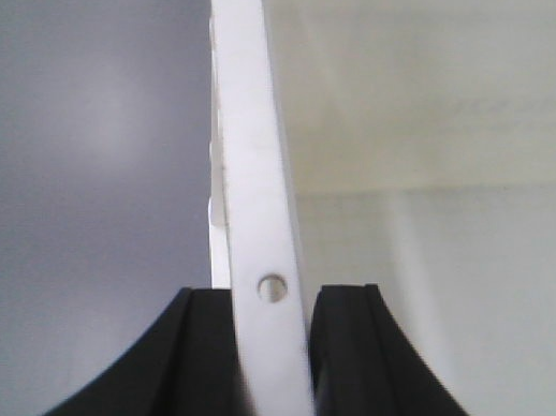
Seen from the camera, the spot at <507, 57> lies at a depth of 26.6 cm.
In this image, the depth of the spot at <435, 217> is roughly 37.7 cm.
Looking at the spot at <426, 189> and the spot at <417, 29>, what sits nearer the lens is the spot at <417, 29>.
From the look of it, the spot at <464, 28> is 24.5 cm from the camera.
